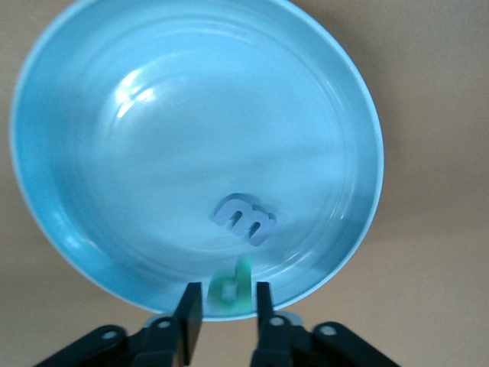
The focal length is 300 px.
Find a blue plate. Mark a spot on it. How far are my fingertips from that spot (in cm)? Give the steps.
Where the fingertips would meet: pixel (228, 298), depth ~ 16.4 cm
Blue plate: pixel (195, 138), depth ~ 16.8 cm
Forward = object depth - fingertip depth = 16.8 - 16.4 = 0.4 cm
Right of the fingertips ~ -1.9 cm
Down from the fingertips ~ -9.0 cm
Distance = sqrt(forward**2 + right**2 + down**2) = sqrt(0.4**2 + (-1.9)**2 + (-9.0)**2) = 9.2 cm
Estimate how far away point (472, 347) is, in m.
0.240
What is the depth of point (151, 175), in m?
0.178
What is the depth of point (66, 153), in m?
0.164
